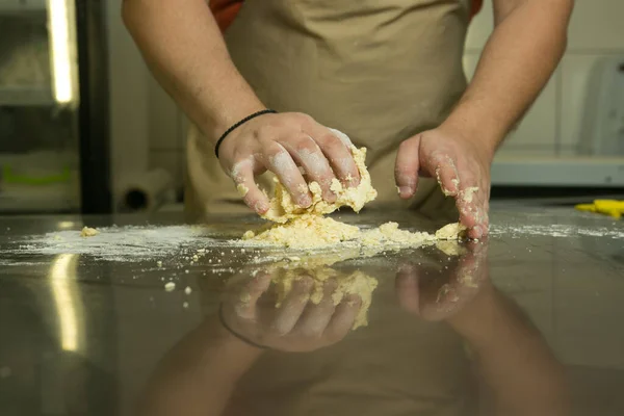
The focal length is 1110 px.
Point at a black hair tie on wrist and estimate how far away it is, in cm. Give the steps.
Location: (238, 125)
Edge pixels: (214, 147), (269, 109)
Size in the image = √((269 - 214)² + (147 - 109)²) = 67 px
Actual size ≈ 6.8 cm
Depth = focal length × actual size / size in the image = 1110 × 6.8 / 67 = 112.7 cm
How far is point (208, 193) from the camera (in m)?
1.41
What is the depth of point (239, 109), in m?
1.16
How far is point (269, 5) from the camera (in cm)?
137.8
